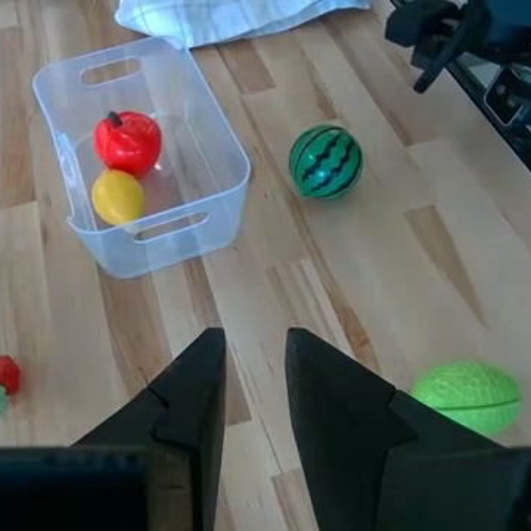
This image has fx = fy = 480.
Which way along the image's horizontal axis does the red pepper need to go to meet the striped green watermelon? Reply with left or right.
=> right
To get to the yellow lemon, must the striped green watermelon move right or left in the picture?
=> left
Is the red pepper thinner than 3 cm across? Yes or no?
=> no
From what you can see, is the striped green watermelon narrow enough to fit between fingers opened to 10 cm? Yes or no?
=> yes
